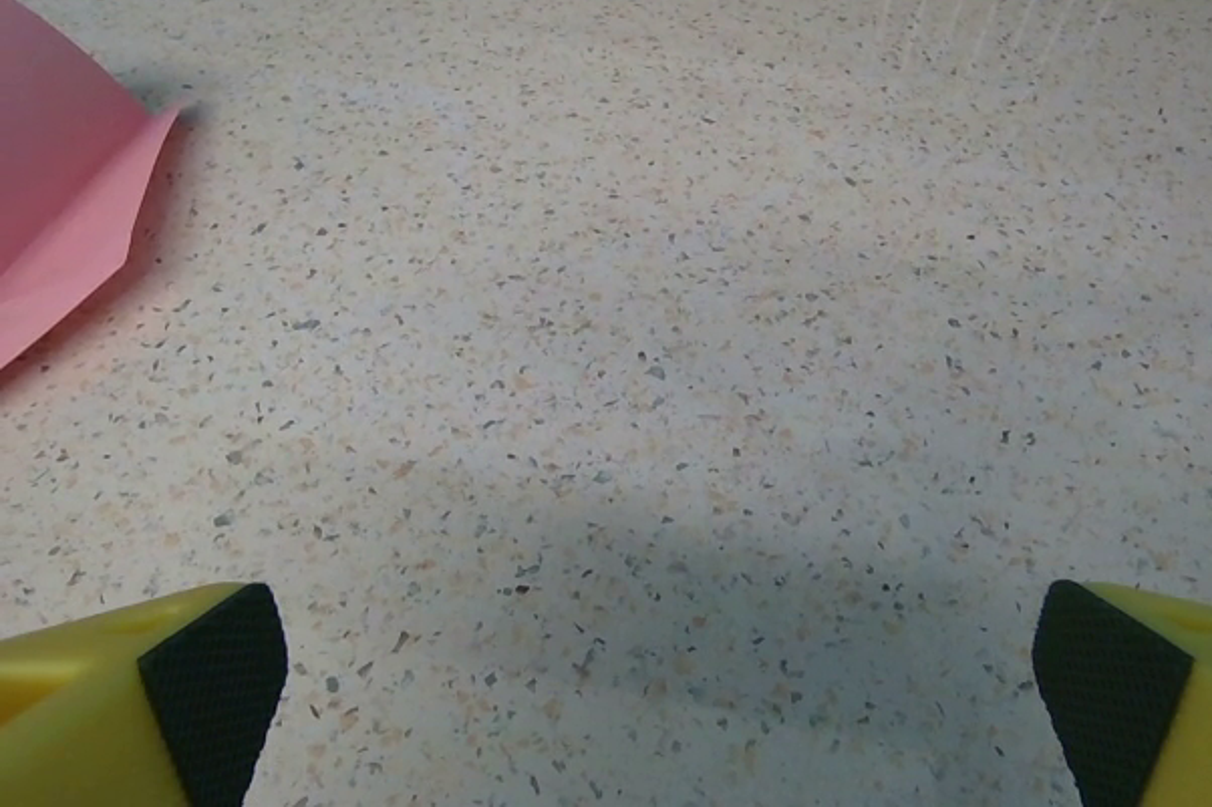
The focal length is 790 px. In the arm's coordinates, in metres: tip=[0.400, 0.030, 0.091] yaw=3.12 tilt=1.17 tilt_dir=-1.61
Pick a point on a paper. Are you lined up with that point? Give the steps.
Paper: at (83, 141)
Going straight down, the gripper lands at: (640, 779)
Gap right in the picture: about -0.180 m
Gap up in the picture: about 0.174 m
Picture right, in the arm's axes = (cos(yaw), sin(yaw)) = (cos(3.12), sin(3.12)) = (-1.000, 0.022)
Picture up, in the arm's axes = (-sin(yaw), cos(yaw)) = (-0.022, -1.000)
Move = gap right * picture right + gap up * picture up = -0.180 * (-1.000, 0.022) + 0.174 * (-0.022, -1.000) = (0.176, -0.178) m
New position = tip + move = (0.400, 0.030) + (0.176, -0.178) = (0.576, -0.148) m
Length of the move = sqrt(0.176^2 + (-0.178)^2) = 0.250 m
Lined up (within 0.02 m)? 0.250 >= 0.02, so no
